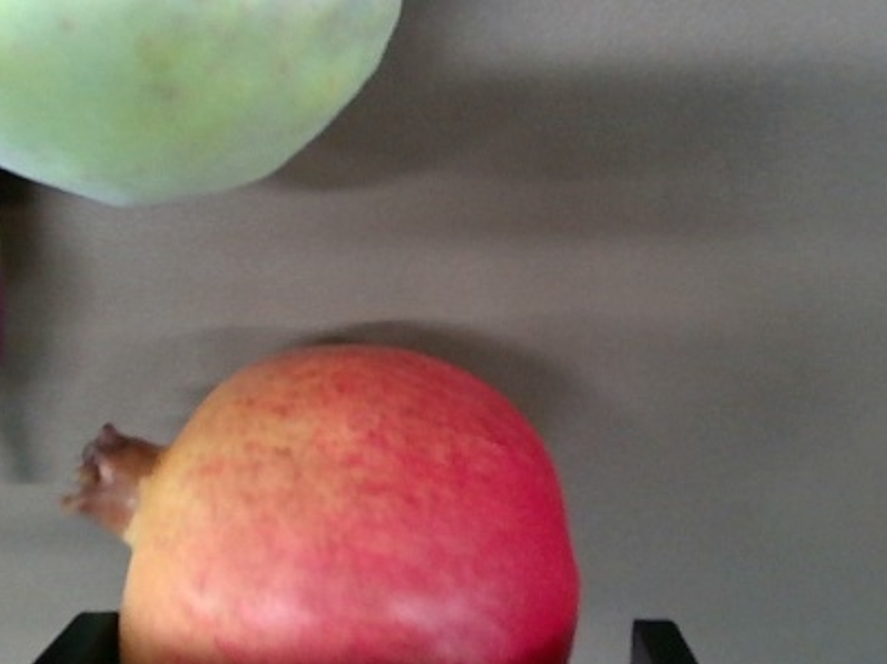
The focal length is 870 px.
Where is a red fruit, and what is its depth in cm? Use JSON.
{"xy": [351, 604], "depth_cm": 11.2}
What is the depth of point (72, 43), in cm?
8.8
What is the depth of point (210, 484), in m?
0.120
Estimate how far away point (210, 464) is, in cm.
12.2
